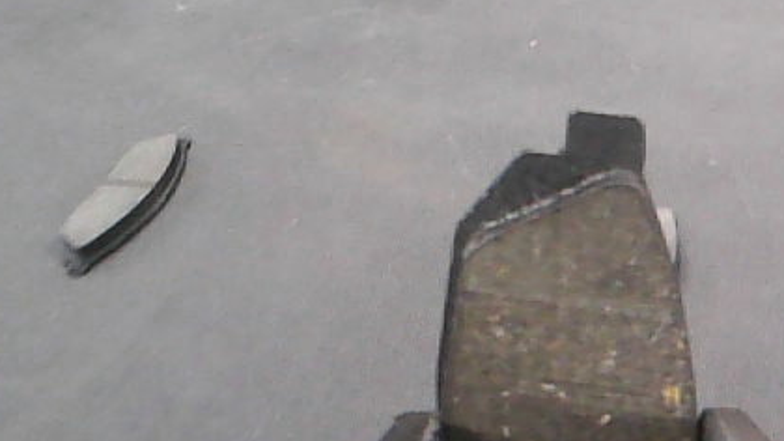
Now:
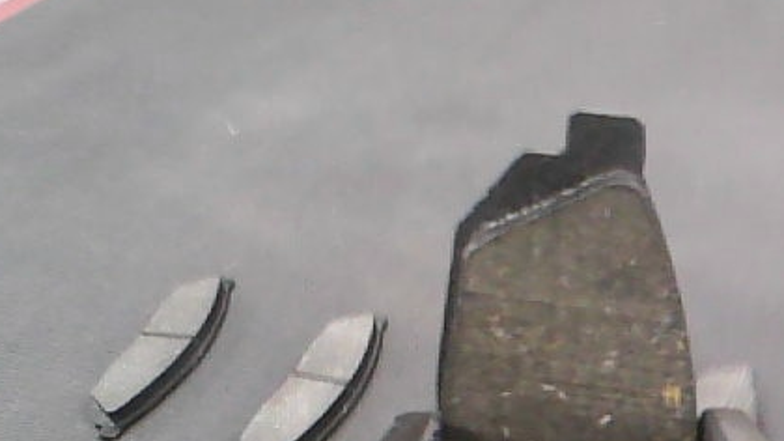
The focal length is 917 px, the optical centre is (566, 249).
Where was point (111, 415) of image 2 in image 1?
[78, 252]
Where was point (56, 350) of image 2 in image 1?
[20, 199]
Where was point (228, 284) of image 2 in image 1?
[185, 142]
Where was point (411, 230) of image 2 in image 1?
[360, 97]
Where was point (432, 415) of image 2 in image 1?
on the gripper
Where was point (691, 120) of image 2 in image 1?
[626, 4]
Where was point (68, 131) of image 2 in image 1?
[14, 7]
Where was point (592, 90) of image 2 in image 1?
out of view
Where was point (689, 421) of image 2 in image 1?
on the gripper
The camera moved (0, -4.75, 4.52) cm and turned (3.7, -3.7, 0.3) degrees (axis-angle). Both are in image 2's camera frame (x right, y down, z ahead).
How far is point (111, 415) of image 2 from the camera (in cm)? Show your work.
Same point in image 1: (78, 252)
Lens distortion: small
With the camera's turn undone = (78, 252) rotated by (-3.7, 3.7, -0.3) degrees = (151, 313)
Disparity in y = 313 - 415 = -102 px
Pixels from centre = 313 - 249 = 64 px
Depth = (focal length · move down - pixels from centre · move ahead) / disparity = (917 · (-4.75) - 64 · 4.52) / (-102) = (-4355.75 - 289.28) / (-102) = -4645.03 / (-102) = 45.5 cm
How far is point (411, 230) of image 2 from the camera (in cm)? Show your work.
Same point in image 1: (360, 97)
Lens distortion: small
With the camera's turn undone = (360, 97) rotated by (-3.7, 3.7, -0.3) degrees = (422, 160)
Disparity in y = 160 - 230 = -70 px
Pixels from centre = 160 - 249 = -89 px
Depth = (focal length · move down - pixels from centre · move ahead) / disparity = (917 · (-4.75) - (-89) · 4.52) / (-70) = (-4355.75 - (-402.28)) / (-70) = -3953.47 / (-70) = 56.5 cm
